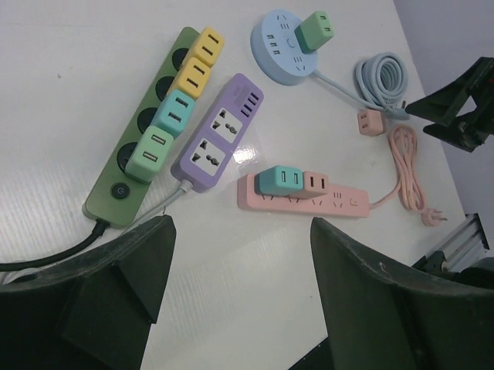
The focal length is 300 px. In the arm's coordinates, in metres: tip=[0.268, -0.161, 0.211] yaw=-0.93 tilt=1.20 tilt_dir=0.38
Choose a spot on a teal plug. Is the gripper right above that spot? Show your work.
Teal plug: at (279, 180)
Where the gripper would land: (144, 239)
Gap right in the picture: about 0.122 m
Gap up in the picture: about 0.066 m
Picture right, in the arm's axes = (cos(yaw), sin(yaw)) = (cos(-0.93), sin(-0.93)) = (0.598, -0.802)
Picture up, in the arm's axes = (-sin(yaw), cos(yaw)) = (0.802, 0.598)
Move = gap right * picture right + gap up * picture up = 0.122 * (0.598, -0.802) + 0.066 * (0.802, 0.598) = (0.126, -0.058) m
Target = tip + move = (0.268, -0.161) + (0.126, -0.058) = (0.394, -0.219) m
Distance to move = sqrt(0.126^2 + (-0.058)^2) = 0.139 m
Lined up (within 0.02 m)? 0.139 >= 0.02, so no
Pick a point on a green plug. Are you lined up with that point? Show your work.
Green plug: at (314, 32)
Where the gripper would land: (144, 239)
Gap right in the picture: about 0.195 m
Gap up in the picture: about 0.297 m
Picture right, in the arm's axes = (cos(yaw), sin(yaw)) = (cos(-0.93), sin(-0.93)) = (0.598, -0.802)
Picture up, in the arm's axes = (-sin(yaw), cos(yaw)) = (0.802, 0.598)
Move = gap right * picture right + gap up * picture up = 0.195 * (0.598, -0.802) + 0.297 * (0.802, 0.598) = (0.355, 0.021) m
Target = tip + move = (0.268, -0.161) + (0.355, 0.021) = (0.623, -0.140) m
Distance to move = sqrt(0.355^2 + 0.021^2) = 0.356 m
Lined up (within 0.02 m)? 0.356 >= 0.02, so no
